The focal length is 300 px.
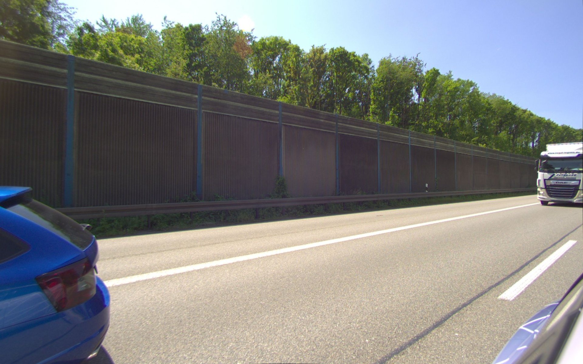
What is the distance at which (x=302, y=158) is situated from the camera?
1492 cm

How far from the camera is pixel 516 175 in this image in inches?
1475

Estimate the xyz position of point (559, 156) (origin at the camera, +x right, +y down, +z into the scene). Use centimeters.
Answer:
(1694, -135, 1880)

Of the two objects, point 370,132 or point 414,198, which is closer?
point 370,132

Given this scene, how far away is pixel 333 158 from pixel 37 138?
12.3 meters

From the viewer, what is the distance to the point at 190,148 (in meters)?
11.3

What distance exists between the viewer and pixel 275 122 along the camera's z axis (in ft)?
45.9

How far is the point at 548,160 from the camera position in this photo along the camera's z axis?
1925cm

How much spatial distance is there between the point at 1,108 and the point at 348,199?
1295 cm

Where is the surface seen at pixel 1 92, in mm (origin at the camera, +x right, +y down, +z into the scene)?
(-7578, -2202, 7974)

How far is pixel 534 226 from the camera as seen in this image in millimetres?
9730

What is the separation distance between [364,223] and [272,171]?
4.98 m

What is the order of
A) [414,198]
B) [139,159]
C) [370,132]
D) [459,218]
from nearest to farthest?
[139,159] → [459,218] → [370,132] → [414,198]

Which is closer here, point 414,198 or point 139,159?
point 139,159

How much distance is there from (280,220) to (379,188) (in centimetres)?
1009

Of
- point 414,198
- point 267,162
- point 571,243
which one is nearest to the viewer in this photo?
point 571,243

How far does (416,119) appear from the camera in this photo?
7506 cm

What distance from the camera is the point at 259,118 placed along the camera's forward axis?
1341 centimetres

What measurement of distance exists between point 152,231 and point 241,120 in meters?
5.92

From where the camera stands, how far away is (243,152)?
12685 millimetres

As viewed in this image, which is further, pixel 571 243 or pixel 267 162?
pixel 267 162

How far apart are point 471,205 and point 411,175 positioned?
14.4ft

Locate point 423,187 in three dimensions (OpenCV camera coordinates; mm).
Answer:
(10180, 614, 22562)
